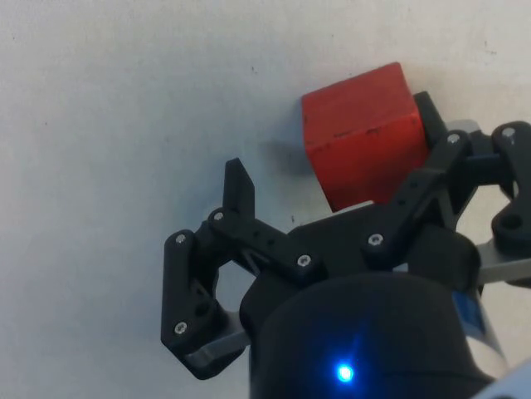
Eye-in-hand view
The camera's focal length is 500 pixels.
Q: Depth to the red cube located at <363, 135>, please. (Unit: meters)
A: approx. 0.20 metres
